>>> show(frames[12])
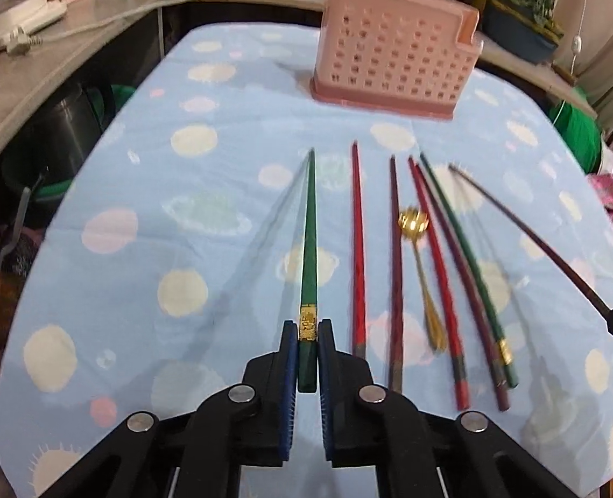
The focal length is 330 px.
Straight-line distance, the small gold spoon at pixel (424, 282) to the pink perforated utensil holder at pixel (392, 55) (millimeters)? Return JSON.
{"answer_mm": 241}
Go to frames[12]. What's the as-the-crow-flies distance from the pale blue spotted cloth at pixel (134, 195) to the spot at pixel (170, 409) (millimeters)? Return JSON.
{"answer_mm": 172}
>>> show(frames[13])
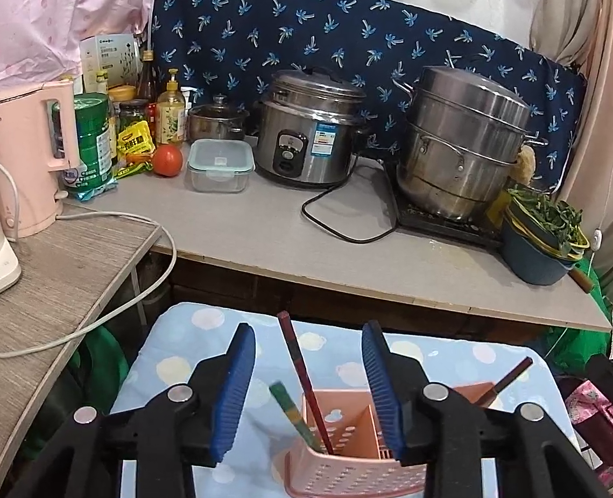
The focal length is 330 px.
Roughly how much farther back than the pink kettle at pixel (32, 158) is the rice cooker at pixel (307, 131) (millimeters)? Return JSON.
{"answer_mm": 313}
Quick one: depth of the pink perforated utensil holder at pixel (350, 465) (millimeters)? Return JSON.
{"answer_mm": 208}
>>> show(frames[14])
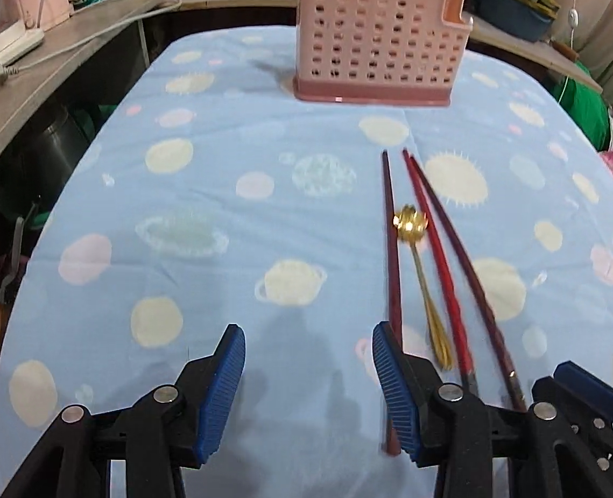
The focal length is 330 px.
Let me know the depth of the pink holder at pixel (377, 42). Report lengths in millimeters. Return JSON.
{"answer_mm": 274}
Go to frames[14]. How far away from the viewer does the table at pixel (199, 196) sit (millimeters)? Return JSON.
{"answer_mm": 244}
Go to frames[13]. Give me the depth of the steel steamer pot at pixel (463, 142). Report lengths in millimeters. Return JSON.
{"answer_mm": 596}
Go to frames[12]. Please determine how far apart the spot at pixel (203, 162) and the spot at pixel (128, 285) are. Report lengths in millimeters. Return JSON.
{"answer_mm": 127}
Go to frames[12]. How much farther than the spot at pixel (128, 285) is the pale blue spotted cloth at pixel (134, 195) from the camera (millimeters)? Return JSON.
{"answer_mm": 42}
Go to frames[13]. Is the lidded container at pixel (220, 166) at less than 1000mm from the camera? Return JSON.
{"answer": true}
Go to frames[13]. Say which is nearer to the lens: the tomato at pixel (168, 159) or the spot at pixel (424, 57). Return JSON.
{"answer": "tomato at pixel (168, 159)"}
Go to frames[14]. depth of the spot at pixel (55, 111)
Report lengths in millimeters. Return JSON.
{"answer_mm": 404}
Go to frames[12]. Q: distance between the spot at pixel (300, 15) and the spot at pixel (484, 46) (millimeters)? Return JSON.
{"answer_mm": 426}
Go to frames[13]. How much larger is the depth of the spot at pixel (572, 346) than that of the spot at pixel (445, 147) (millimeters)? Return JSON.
{"answer_mm": 94}
